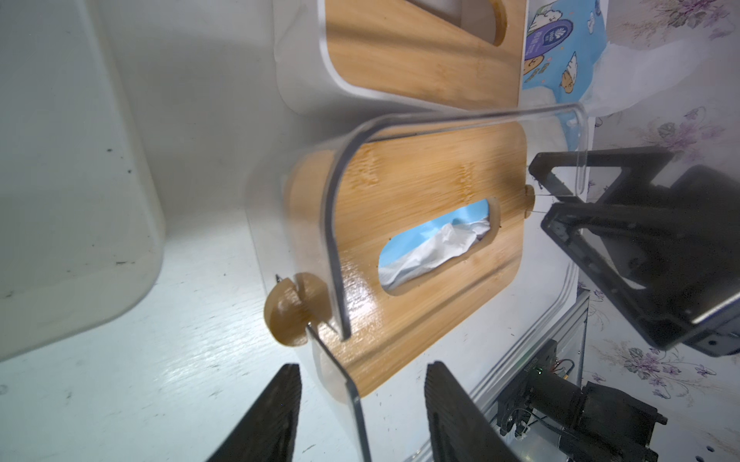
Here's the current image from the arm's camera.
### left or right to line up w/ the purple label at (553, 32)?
right

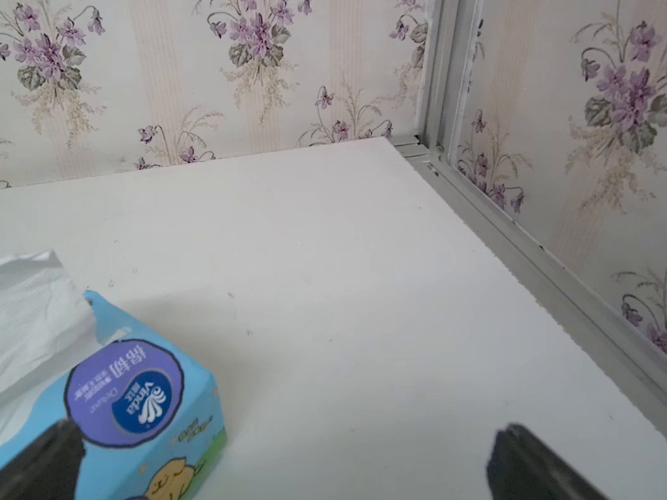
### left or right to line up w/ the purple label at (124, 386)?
left

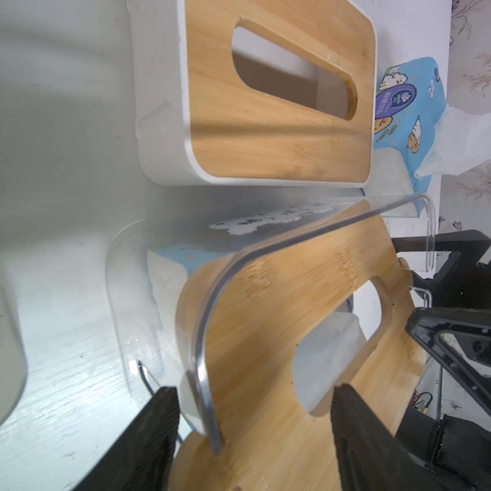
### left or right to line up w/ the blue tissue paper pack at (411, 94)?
right

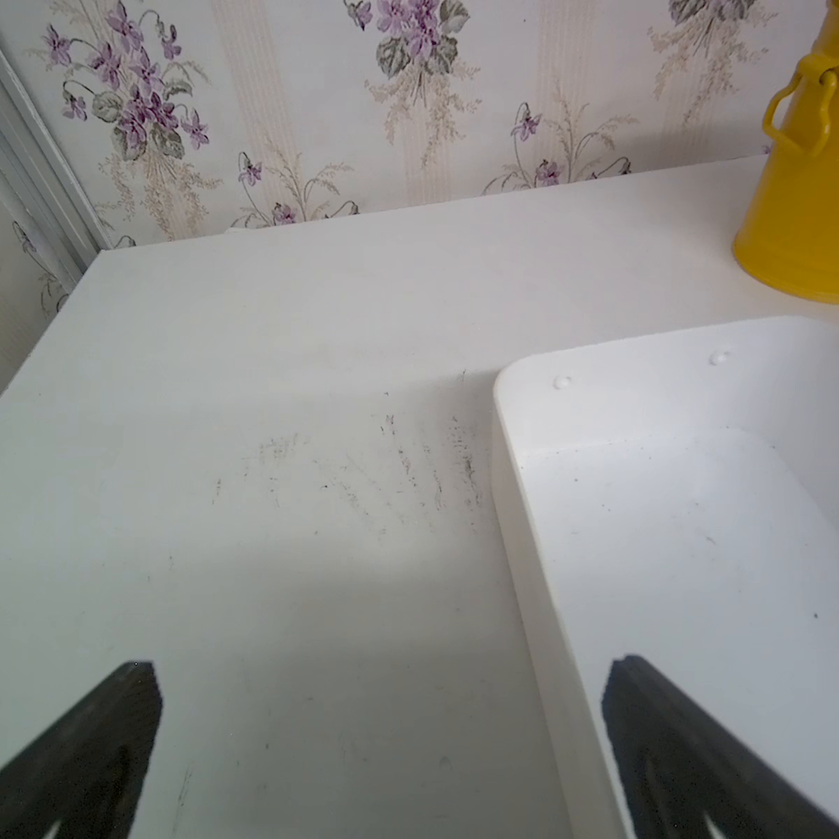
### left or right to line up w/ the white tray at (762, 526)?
right

